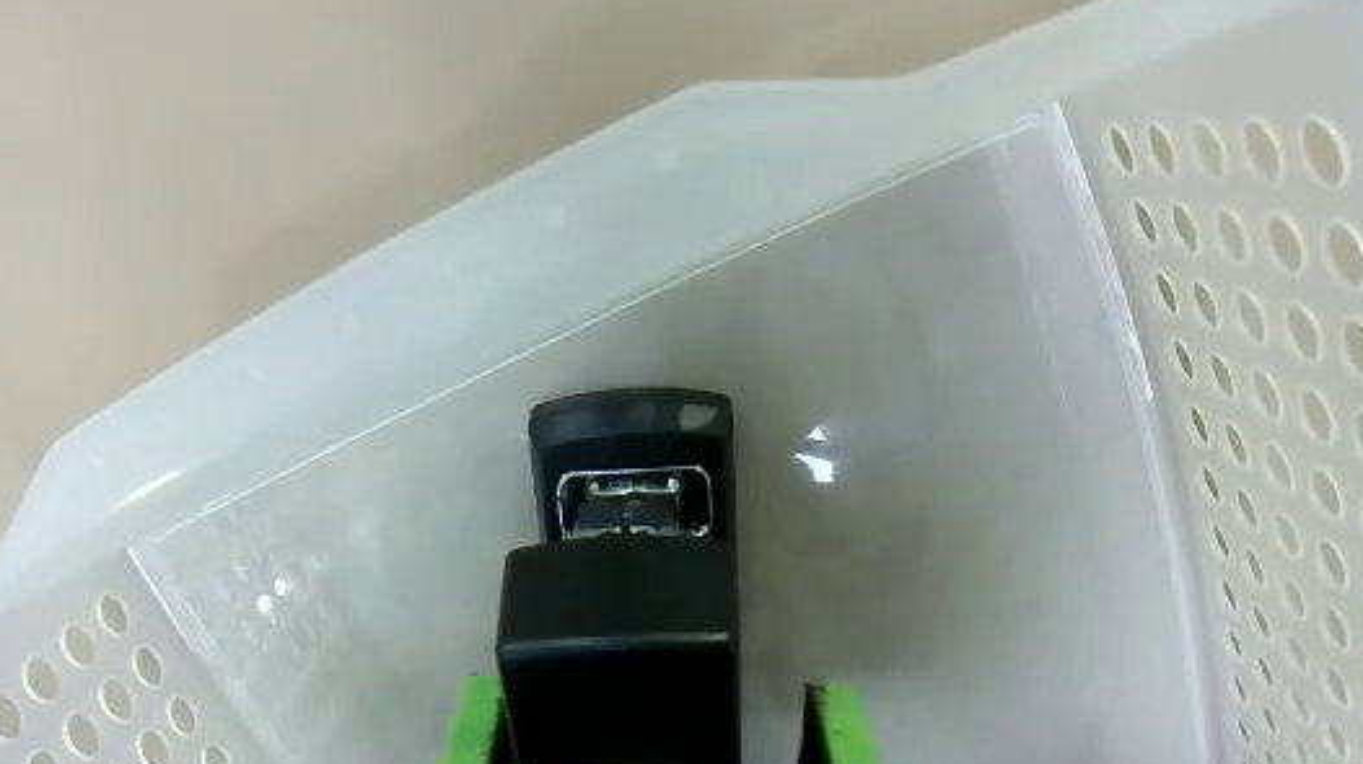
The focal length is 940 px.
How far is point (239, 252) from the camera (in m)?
0.156
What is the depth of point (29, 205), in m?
0.155
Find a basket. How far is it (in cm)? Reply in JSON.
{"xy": [553, 224], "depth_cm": 15.0}
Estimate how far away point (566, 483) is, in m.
0.128
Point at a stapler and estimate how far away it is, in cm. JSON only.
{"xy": [625, 664], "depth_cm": 10.6}
